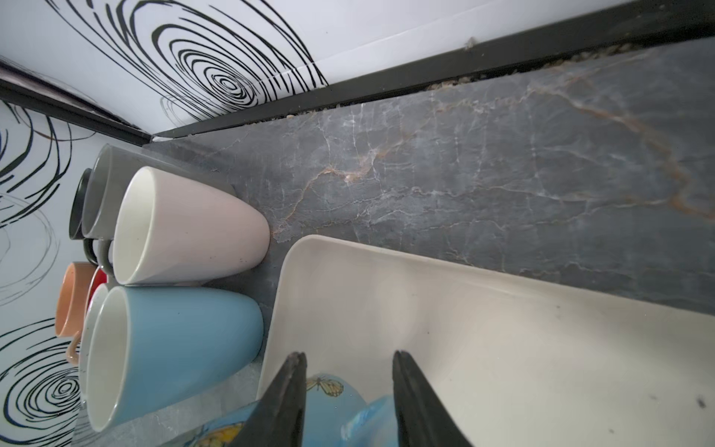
> A scan reads the image's pixels row by row starting from the top. Which does it reach first, the light blue mug @ (174,348) or the cream mug @ (185,228)?
The cream mug
> Which side of the frame, left or right, is free of the light blue mug @ (174,348)?
Right
> If a horizontal line swept down the image from its top edge, which would it touch first, the light blue mug @ (174,348) or the cream mug @ (185,228)?
The cream mug
> If the image centre were the origin and the x-axis pointed left, would the light blue mug @ (174,348)'s x value be negative or positive?
Positive
> As the camera sees it, are both 'the gripper isn't right of the cream mug @ (185,228)' and 'the cream mug @ (185,228) isn't left of the gripper' true?
No
> If a grasp were aimed at the exact centre of this view, on which side of the gripper would the cream mug @ (185,228) be, left or right?
Left
